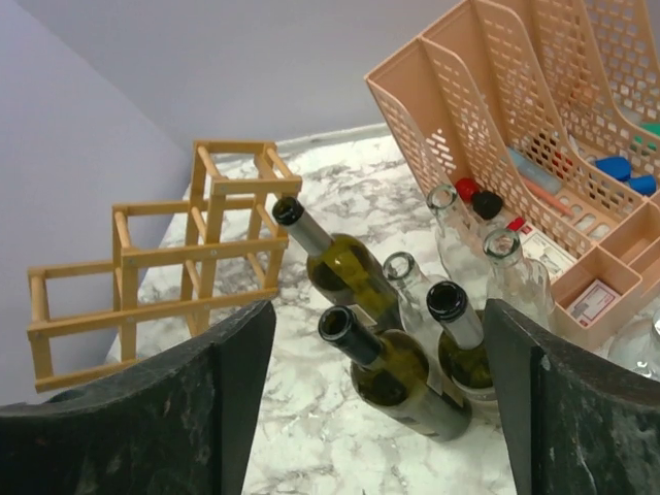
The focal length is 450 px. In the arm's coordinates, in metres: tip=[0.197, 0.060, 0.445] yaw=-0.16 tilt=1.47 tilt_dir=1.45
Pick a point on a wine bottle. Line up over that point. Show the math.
Wine bottle: pixel (462, 345)
Going straight down, the gripper lands at: (537, 474)
Error right in the image ~ -0.021 m
Error up in the image ~ 0.068 m
Image right, in the arm's axes = (cos(yaw), sin(yaw)) = (cos(-0.16), sin(-0.16)) = (0.987, -0.159)
Image up, in the arm's axes = (-sin(yaw), cos(yaw)) = (0.159, 0.987)
Move = error right * image right + error up * image up = -0.021 * (0.987, -0.159) + 0.068 * (0.159, 0.987) = (-0.010, 0.070) m
Goal = tip + move = (0.197, 0.060) + (-0.010, 0.070) = (0.187, 0.130) m
Length of the move = sqrt((-0.010)**2 + 0.070**2) = 0.071 m
Lined up already (within 0.02 m)? 0.071 >= 0.02, so no
